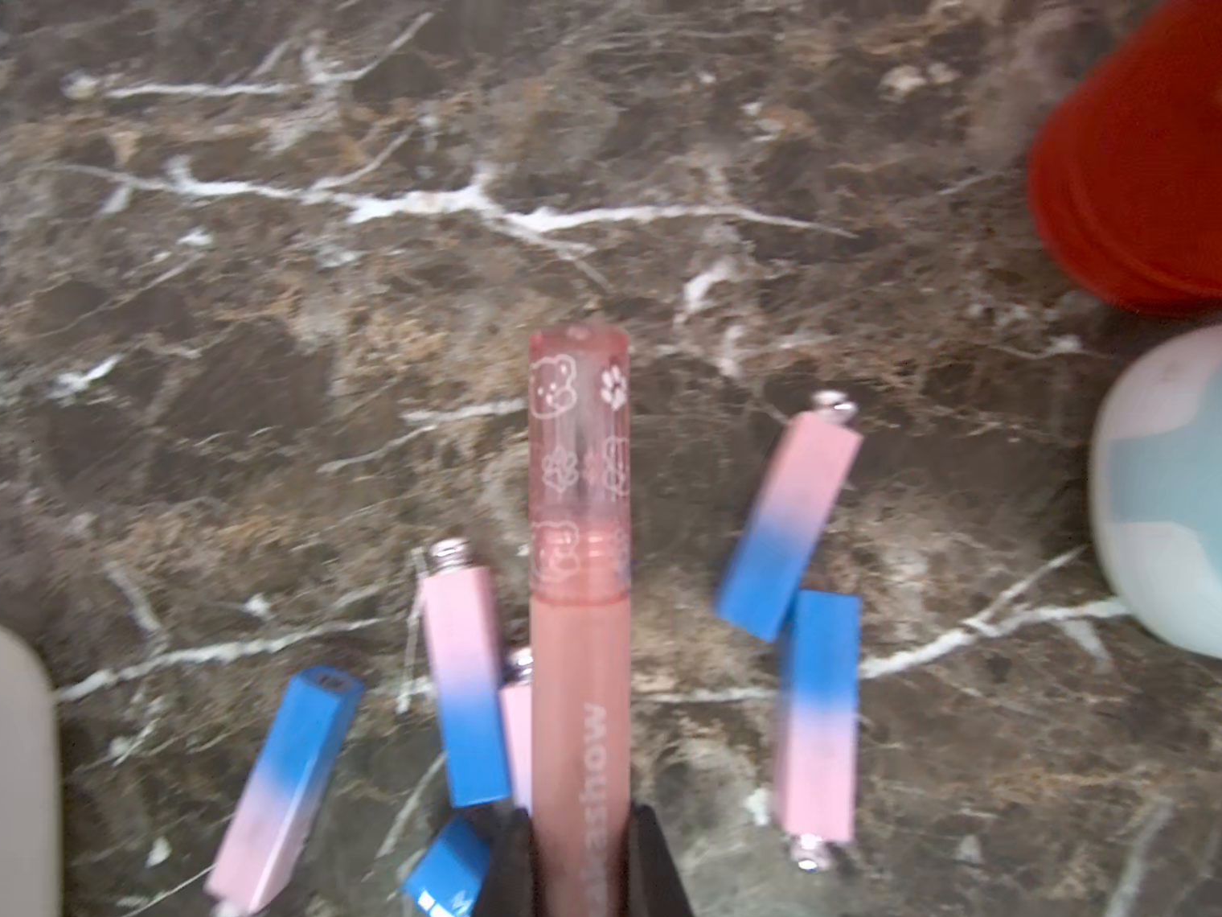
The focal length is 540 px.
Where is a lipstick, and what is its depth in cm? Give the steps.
Pixel: (566, 621)
Endpoints: (532, 644), (629, 643)
Apparent size = sqrt((629 - 532)^2 + (644 - 643)^2) = 97 px
Real size ≈ 1.5 cm
Depth = focal length * real size / apparent size = 540 * 1.5 / 97 = 8.4 cm
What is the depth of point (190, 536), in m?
0.211
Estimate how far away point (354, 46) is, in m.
0.230
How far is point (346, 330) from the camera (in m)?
0.216
